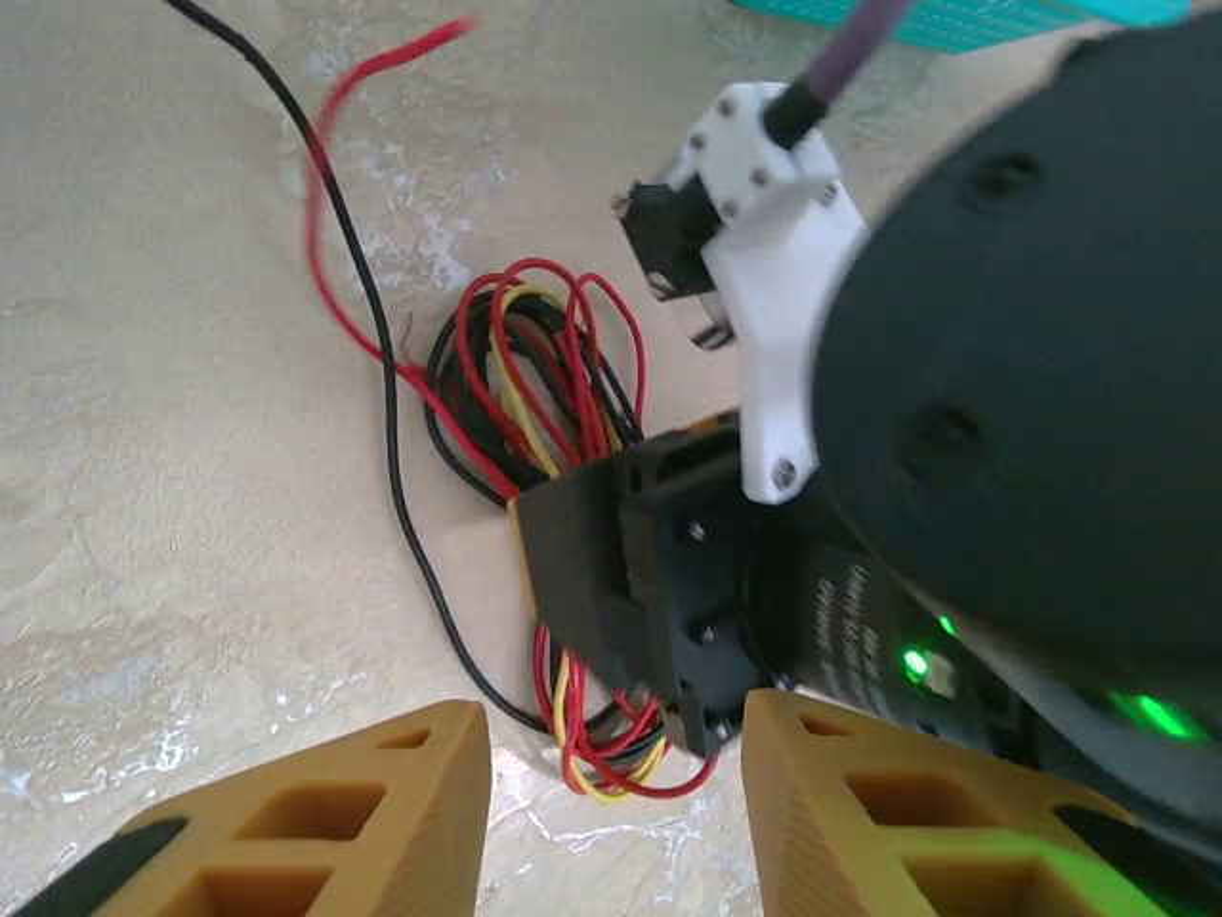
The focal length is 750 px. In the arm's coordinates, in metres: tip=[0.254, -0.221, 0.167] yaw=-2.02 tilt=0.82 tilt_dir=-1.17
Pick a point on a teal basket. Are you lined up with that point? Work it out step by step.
Teal basket: at (957, 27)
Going straight down, the gripper lands at: (305, 623)
Offset right in the image ~ 0.287 m
Offset up in the image ~ 0.286 m
Image right, in the arm's axes = (cos(yaw), sin(yaw)) = (cos(-2.02), sin(-2.02)) = (-0.434, -0.901)
Image up, in the arm's axes = (-sin(yaw), cos(yaw)) = (0.901, -0.434)
Move = offset right * image right + offset up * image up = 0.287 * (-0.434, -0.901) + 0.286 * (0.901, -0.434) = (0.133, -0.383) m
Target = tip + move = (0.254, -0.221) + (0.133, -0.383) = (0.387, -0.604) m
Length of the move = sqrt(0.133**2 + (-0.383)**2) = 0.405 m
Lined up (within 0.02 m)? 0.405 >= 0.02, so no
